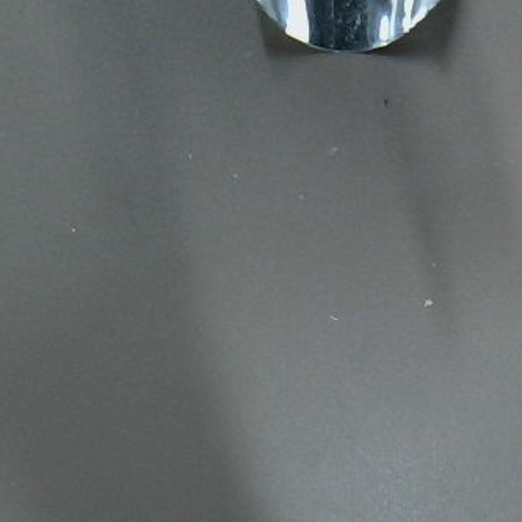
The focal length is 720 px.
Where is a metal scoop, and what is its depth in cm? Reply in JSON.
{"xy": [347, 5], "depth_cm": 26.5}
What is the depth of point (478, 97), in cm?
28.4
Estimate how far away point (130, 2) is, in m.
0.277
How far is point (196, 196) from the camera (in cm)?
28.8
